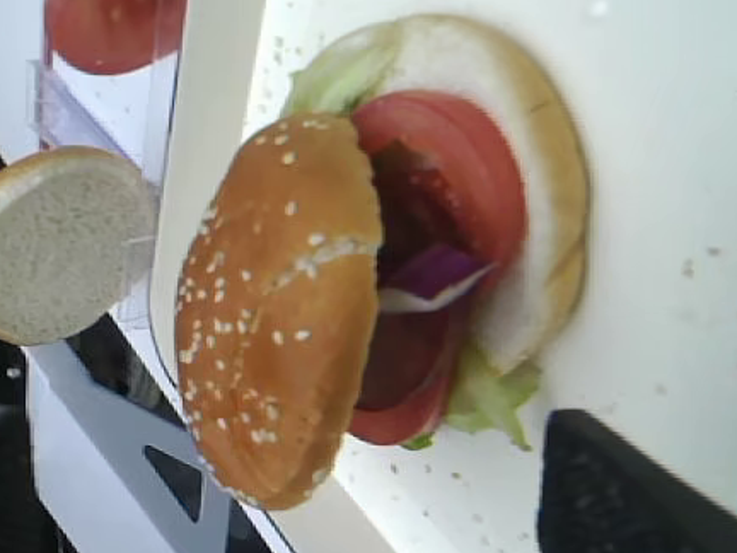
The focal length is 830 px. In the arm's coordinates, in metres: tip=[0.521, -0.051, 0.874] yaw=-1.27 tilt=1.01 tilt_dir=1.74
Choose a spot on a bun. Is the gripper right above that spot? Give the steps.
Bun: pixel (275, 320)
Where the gripper would land: (681, 342)
Gap right in the picture ≈ -0.034 m
Gap up in the picture ≈ 0.008 m
Picture right, in the arm's axes = (cos(yaw), sin(yaw)) = (cos(-1.27), sin(-1.27)) = (0.296, -0.955)
Picture up, in the arm's axes = (-sin(yaw), cos(yaw)) = (0.955, 0.296)
Move = gap right · picture right + gap up · picture up = -0.034 · (0.296, -0.955) + 0.008 · (0.955, 0.296) = (-0.002, 0.035) m
Target = tip + move = (0.521, -0.051) + (-0.002, 0.035) = (0.519, -0.016) m
Length of the move = √((-0.002)² + 0.035²) = 0.035 m
Lined up (within 0.02 m)? 0.035 ≥ 0.02, so no
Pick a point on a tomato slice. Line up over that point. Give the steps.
Tomato slice: pixel (449, 186)
Where the gripper would land: (681, 342)
Gap right in the picture ≈ -0.040 m
Gap up in the picture ≈ 0.028 m
Picture right, in the arm's axes = (cos(yaw), sin(yaw)) = (cos(-1.27), sin(-1.27)) = (0.296, -0.955)
Picture up, in the arm's axes = (-sin(yaw), cos(yaw)) = (0.955, 0.296)
Move = gap right · picture right + gap up · picture up = -0.040 · (0.296, -0.955) + 0.028 · (0.955, 0.296) = (0.015, 0.046) m
Target = tip + move = (0.521, -0.051) + (0.015, 0.046) = (0.536, -0.005) m
Length of the move = √(0.015² + 0.046²) = 0.048 m
Lined up already (within 0.02 m)? 0.048 ≥ 0.02, so no
